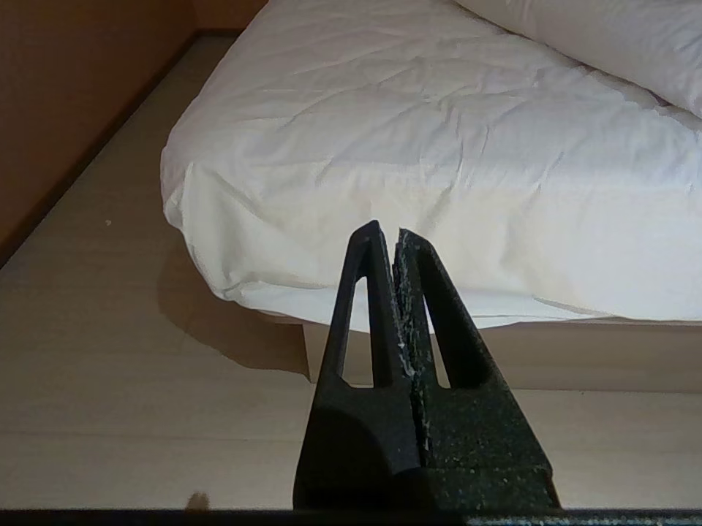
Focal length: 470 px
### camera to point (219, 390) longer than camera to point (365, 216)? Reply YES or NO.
YES

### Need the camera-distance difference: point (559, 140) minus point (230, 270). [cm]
-12.0 centimetres

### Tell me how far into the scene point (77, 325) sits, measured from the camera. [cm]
108.0 centimetres

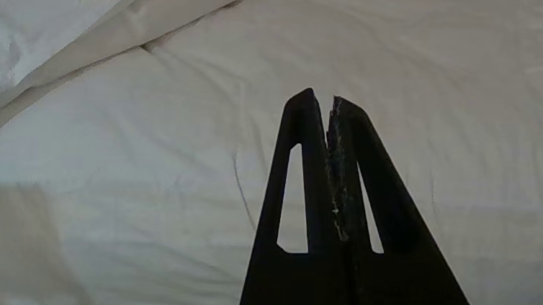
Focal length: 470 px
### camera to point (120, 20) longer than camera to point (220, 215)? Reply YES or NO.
YES

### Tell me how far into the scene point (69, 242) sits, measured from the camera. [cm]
44.9 centimetres

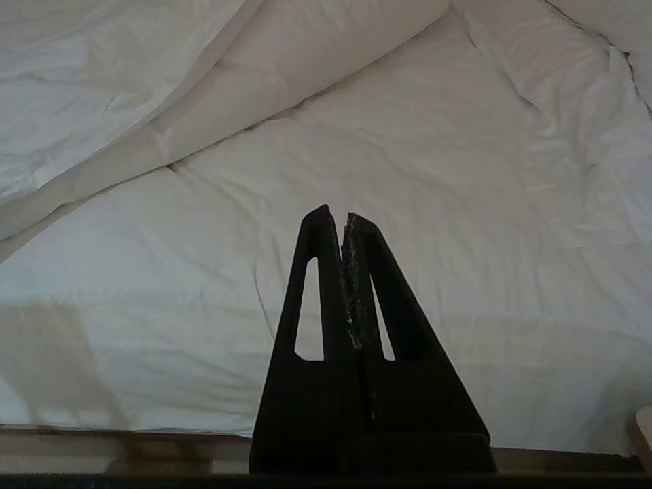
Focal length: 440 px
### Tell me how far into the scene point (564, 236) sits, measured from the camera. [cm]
44.4 centimetres

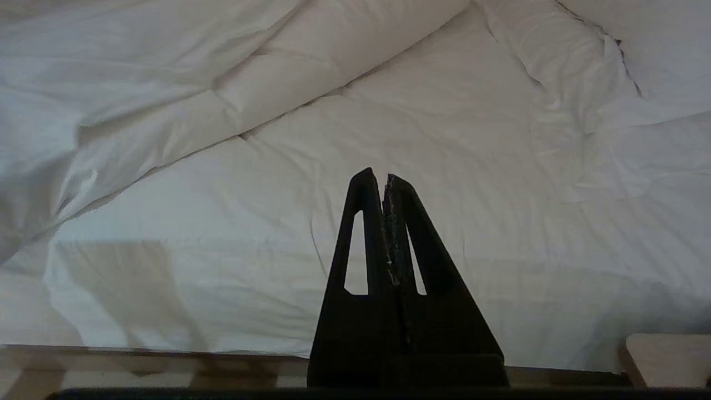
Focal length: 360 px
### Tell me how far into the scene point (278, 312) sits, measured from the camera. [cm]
44.3 centimetres

